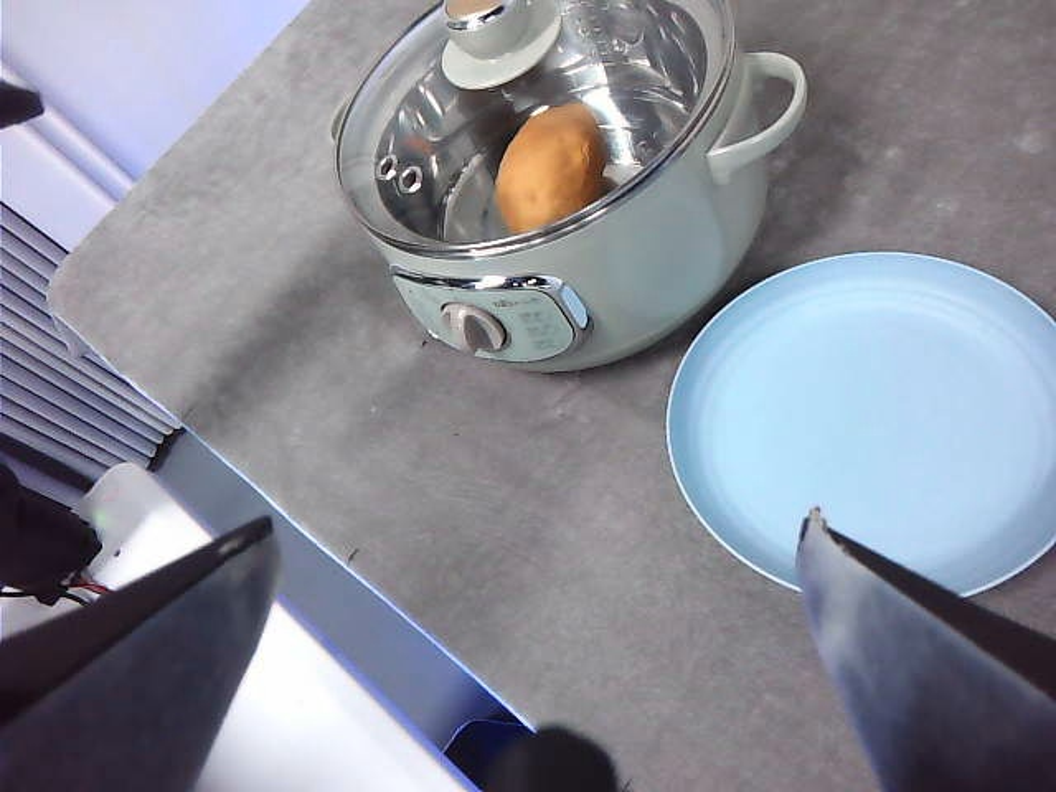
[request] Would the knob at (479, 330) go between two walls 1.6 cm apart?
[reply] no
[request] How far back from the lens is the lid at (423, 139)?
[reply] 49.2 cm
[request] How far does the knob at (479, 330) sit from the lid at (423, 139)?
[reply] 16.0 cm
